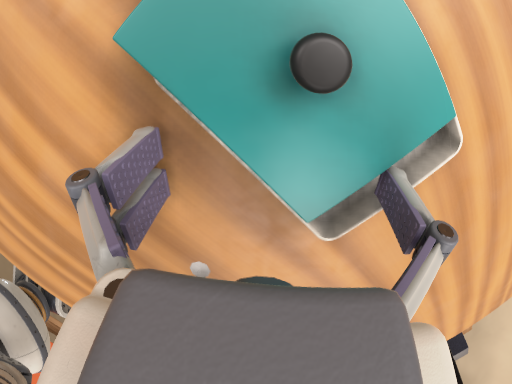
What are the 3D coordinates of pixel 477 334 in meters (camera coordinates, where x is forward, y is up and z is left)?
(1.117, -1.062, -1.651)

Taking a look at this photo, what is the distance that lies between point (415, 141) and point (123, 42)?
0.466 ft

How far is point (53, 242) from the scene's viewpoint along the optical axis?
189mm

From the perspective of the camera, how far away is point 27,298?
41.0cm

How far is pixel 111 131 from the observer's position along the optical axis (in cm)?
13.2

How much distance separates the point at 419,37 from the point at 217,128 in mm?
100

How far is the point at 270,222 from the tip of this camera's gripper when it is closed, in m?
0.052

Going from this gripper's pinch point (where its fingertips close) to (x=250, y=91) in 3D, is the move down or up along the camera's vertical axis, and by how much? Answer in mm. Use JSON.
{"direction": "up", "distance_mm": 28}

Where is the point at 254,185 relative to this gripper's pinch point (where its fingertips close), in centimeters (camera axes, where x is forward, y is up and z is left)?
(2.3, -0.8, 0.9)

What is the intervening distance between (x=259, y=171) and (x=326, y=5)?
0.079m

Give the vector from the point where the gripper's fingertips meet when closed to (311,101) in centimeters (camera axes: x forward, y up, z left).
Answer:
(-3.5, 2.5, -1.5)

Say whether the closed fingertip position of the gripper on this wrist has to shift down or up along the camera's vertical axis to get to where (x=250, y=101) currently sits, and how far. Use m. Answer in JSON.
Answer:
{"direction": "up", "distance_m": 0.025}

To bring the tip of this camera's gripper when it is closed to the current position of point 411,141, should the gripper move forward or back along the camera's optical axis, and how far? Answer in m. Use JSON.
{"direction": "back", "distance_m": 0.026}

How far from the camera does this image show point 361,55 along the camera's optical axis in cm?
8.5

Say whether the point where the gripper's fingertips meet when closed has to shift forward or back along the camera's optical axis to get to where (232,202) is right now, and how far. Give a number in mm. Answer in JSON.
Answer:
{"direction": "forward", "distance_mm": 30}

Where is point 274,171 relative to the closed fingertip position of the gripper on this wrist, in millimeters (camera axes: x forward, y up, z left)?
(-16, -2, 0)

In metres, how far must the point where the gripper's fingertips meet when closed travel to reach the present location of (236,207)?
0.045

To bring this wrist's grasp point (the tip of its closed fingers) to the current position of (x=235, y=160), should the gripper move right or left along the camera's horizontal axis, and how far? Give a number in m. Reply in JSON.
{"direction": "left", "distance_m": 0.020}

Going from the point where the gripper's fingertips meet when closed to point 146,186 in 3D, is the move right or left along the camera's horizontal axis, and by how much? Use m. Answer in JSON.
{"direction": "left", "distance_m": 0.065}

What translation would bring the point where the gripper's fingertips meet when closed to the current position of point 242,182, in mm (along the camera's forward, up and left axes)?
(22, -6, 17)
